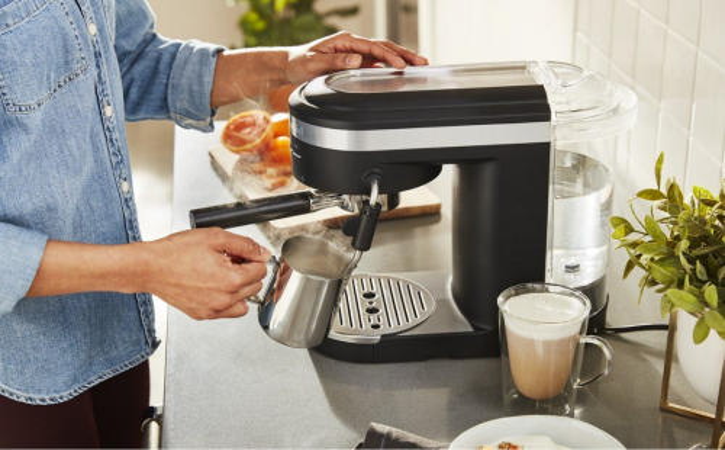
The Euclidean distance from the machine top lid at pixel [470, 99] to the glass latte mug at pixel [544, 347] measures 8.6 inches.
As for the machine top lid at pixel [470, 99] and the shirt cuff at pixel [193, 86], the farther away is the shirt cuff.
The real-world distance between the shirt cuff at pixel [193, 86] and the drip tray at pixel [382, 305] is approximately 13.9 inches.
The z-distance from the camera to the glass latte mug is 43.8 inches.
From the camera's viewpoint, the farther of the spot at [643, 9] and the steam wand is the spot at [643, 9].
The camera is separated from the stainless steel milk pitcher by 45.0 inches.
